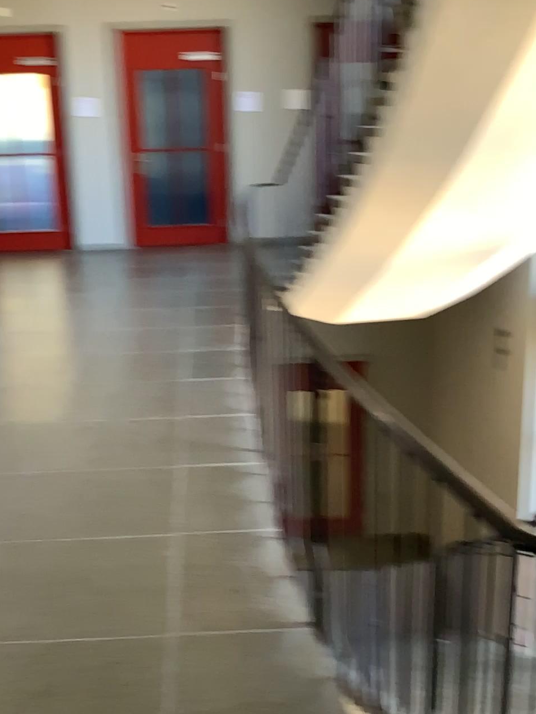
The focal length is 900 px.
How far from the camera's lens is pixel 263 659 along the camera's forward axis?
8.74 ft

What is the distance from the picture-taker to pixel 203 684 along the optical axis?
255cm

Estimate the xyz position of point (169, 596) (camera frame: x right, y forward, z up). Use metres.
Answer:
(-0.33, 3.01, -0.79)

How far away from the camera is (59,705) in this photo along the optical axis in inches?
96.6

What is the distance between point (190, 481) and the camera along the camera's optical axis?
392 centimetres

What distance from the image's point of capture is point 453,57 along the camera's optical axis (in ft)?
12.7

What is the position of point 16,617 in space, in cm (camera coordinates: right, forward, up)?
(-80, 287, -83)

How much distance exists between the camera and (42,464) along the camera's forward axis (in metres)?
4.10

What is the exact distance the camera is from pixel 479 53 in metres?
3.83

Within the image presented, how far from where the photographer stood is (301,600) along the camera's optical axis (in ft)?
9.83

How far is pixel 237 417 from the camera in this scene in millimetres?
4613

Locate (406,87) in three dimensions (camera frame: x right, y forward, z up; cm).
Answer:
(63, 412, 122)
